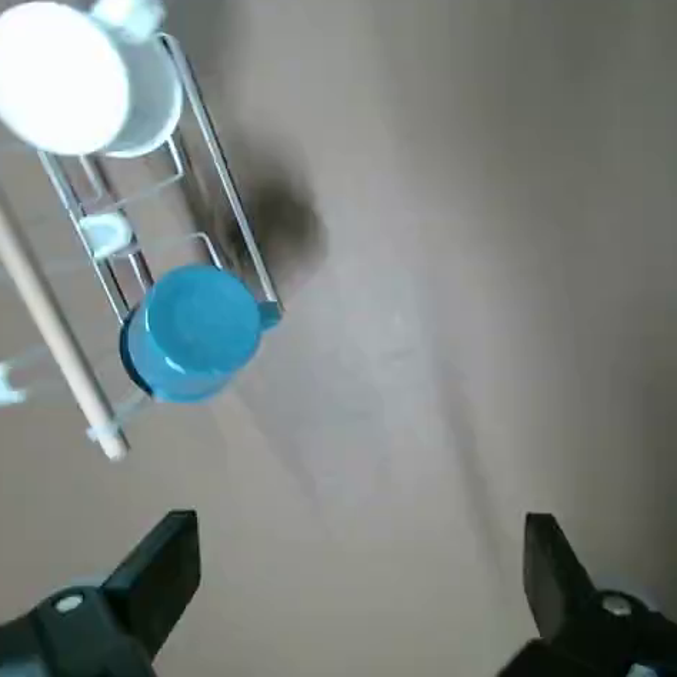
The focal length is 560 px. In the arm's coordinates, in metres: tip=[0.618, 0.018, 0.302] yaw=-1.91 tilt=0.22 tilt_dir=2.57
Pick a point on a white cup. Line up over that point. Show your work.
White cup: at (82, 83)
Going straight down, the gripper lands at: (408, 280)
Gap right in the image ≈ -0.143 m
Gap up in the image ≈ 0.130 m
Image right, in the arm's axes = (cos(yaw), sin(yaw)) = (cos(-1.91), sin(-1.91)) = (-0.333, -0.943)
Image up, in the arm's axes = (-sin(yaw), cos(yaw)) = (0.943, -0.333)
Move = gap right × image right + gap up × image up = -0.143 × (-0.333, -0.943) + 0.130 × (0.943, -0.333) = (0.170, 0.092) m
Goal = tip + move = (0.618, 0.018) + (0.170, 0.092) = (0.788, 0.110) m
Length of the move = √(0.170² + 0.092²) = 0.193 m
Lined up before moving (within 0.02 m)? 0.193 ≥ 0.02, so no
